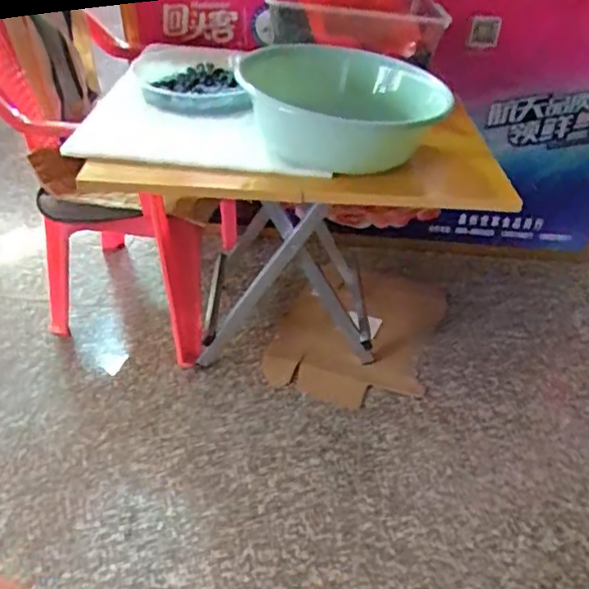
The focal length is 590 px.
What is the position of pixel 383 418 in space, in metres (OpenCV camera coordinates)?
(0.167, 0.233, 1.098)

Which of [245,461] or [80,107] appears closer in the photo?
[245,461]

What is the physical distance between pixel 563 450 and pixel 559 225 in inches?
24.82

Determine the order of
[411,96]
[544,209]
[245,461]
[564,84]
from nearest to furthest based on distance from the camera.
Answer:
1. [411,96]
2. [245,461]
3. [564,84]
4. [544,209]

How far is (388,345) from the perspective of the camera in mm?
1261

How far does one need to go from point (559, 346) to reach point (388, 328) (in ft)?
1.19

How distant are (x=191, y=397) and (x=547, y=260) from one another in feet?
3.19

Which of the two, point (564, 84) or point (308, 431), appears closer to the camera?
point (308, 431)

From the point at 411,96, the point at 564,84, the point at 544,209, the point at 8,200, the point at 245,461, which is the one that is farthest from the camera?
the point at 8,200

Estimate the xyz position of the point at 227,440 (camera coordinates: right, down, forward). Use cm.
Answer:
(-12.1, 26.1, 104.7)

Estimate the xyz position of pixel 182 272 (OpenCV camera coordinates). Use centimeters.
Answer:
(-23.3, -4.7, 121.4)

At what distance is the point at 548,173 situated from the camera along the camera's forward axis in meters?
1.39

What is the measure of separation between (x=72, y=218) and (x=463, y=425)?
821 mm

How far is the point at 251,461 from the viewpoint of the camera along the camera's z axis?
1.02 metres

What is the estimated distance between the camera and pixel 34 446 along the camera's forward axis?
3.404 feet

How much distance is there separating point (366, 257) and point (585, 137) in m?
0.57

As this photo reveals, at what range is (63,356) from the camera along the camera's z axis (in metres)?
1.21

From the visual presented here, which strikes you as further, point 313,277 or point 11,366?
point 313,277

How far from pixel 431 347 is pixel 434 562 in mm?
461

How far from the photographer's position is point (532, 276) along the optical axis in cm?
148.0

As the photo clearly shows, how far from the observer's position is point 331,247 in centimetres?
131.7

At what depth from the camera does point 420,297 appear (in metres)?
1.43

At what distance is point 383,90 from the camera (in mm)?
907
